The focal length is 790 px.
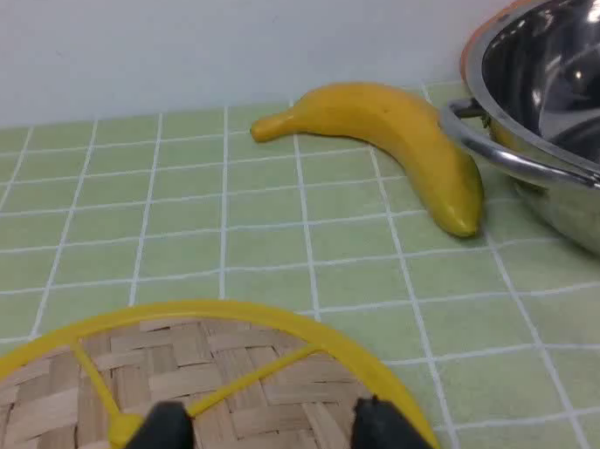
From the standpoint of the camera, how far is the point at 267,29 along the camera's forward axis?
536mm

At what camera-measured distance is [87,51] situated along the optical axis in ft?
1.731

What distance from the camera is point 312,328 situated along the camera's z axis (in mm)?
346

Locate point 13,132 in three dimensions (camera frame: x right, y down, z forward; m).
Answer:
(-0.202, -0.065, 0.550)

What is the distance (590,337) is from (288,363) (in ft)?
0.428

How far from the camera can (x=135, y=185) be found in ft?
1.570

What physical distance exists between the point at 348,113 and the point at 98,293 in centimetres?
19.2

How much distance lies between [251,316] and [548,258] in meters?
0.150

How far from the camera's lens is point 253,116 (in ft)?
1.785

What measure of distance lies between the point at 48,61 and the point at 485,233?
0.310 m

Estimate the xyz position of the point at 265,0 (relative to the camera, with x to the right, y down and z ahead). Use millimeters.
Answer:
(-23, -146, 523)

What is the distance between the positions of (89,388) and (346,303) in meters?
0.125

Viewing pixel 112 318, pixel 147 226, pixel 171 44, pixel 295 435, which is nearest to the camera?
pixel 295 435

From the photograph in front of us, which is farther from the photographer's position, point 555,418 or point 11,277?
point 11,277

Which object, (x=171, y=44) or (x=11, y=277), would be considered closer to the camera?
(x=11, y=277)

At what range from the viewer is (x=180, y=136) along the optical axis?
1.732 feet

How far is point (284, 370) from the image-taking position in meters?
0.316

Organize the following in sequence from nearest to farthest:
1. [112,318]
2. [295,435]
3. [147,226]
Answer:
[295,435] → [112,318] → [147,226]

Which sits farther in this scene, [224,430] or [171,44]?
[171,44]

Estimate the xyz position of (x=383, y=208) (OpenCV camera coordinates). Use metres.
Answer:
(0.046, -0.009, 0.438)

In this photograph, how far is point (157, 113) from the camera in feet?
1.829

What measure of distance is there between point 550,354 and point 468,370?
0.036 m

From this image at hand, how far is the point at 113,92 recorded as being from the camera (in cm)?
54.8
